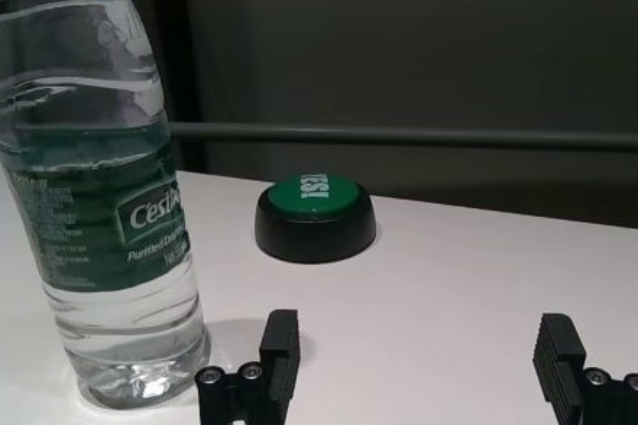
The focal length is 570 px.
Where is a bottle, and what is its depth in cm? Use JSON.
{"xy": [64, 64], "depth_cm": 19.1}
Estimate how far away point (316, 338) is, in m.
0.32
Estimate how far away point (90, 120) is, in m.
0.20
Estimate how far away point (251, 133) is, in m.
0.75
